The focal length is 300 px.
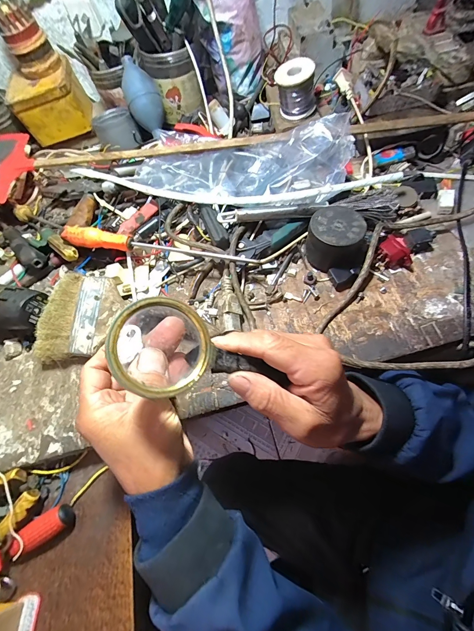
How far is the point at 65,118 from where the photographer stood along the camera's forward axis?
46.1cm

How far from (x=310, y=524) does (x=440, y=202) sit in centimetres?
50.2

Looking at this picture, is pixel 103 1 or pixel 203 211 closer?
pixel 203 211

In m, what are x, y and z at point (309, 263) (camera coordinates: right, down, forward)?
(0.085, -0.061, 0.347)

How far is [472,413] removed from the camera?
12.18 inches

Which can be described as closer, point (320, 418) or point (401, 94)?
point (320, 418)

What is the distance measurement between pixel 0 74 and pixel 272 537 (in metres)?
0.881

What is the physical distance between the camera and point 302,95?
400 millimetres

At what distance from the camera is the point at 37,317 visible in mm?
335

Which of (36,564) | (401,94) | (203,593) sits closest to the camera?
(203,593)

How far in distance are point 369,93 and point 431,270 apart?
26.2 centimetres

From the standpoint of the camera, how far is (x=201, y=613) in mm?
192

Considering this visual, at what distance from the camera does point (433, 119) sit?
1.138 ft

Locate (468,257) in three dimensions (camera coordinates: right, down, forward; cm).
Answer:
(25.2, -6.4, 32.1)

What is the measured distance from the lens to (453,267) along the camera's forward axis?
1.047 feet

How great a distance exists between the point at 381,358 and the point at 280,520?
1.215 ft

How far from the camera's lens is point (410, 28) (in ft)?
1.450

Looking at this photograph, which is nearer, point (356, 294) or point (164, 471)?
point (164, 471)

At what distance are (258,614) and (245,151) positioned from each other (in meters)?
0.463

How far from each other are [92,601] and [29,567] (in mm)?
74

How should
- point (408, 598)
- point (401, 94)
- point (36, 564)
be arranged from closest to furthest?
point (36, 564), point (408, 598), point (401, 94)

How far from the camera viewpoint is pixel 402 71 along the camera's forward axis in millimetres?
393

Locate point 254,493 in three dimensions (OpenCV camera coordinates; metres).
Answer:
(0.030, 0.304, 0.504)
